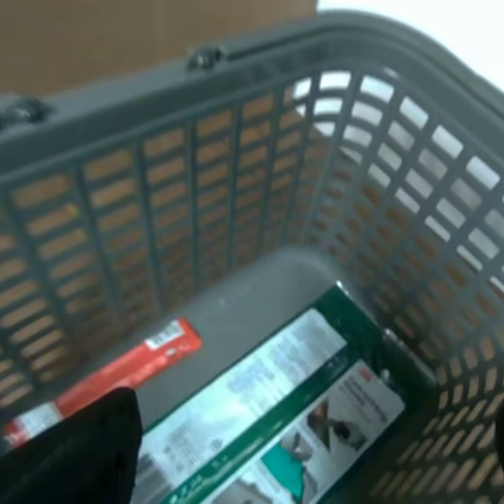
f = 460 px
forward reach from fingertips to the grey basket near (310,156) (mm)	306
